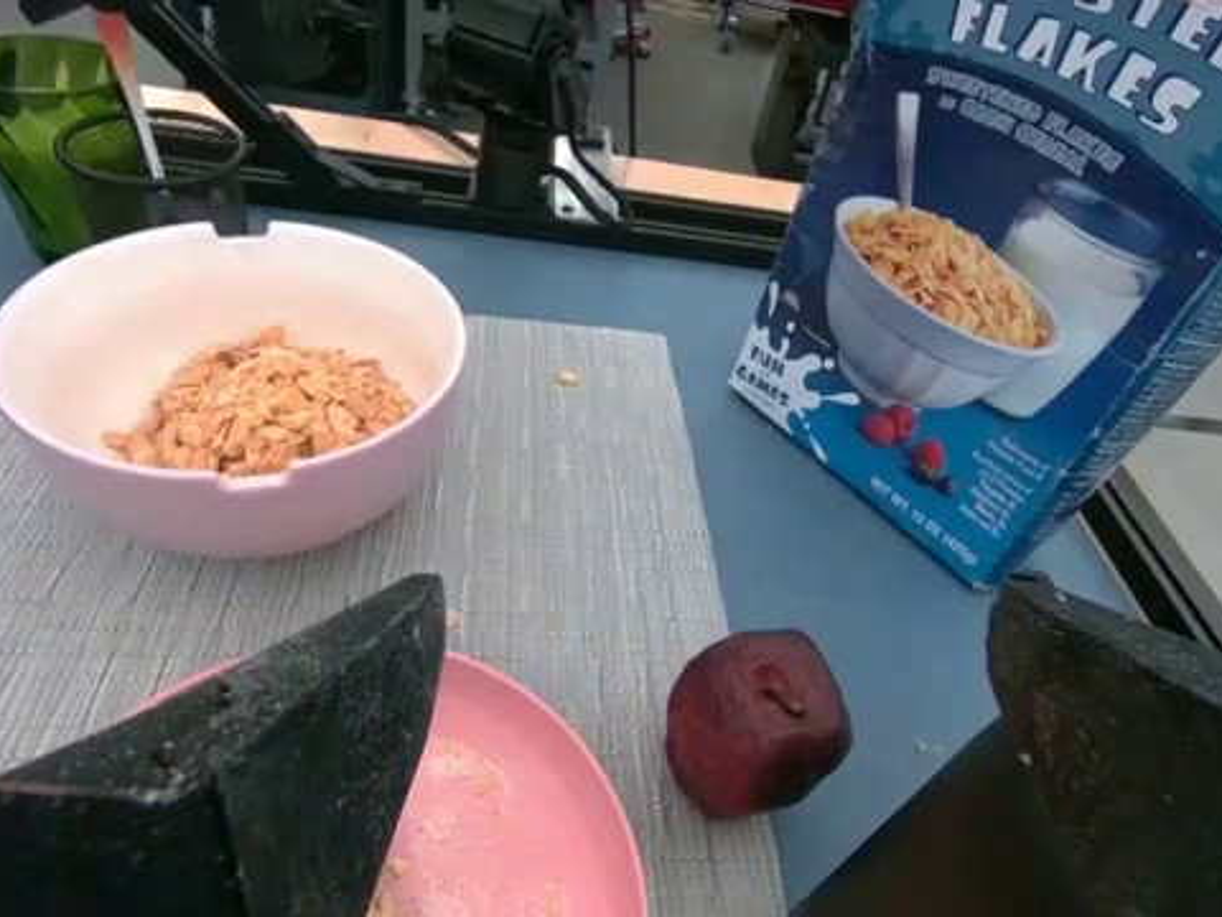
(1) What's the grasp width for the dark red fruit? (in cm) Number only.
Solution: 6.8
(2) Range to the dark red fruit? (in cm) Number only.
Solution: 27.3
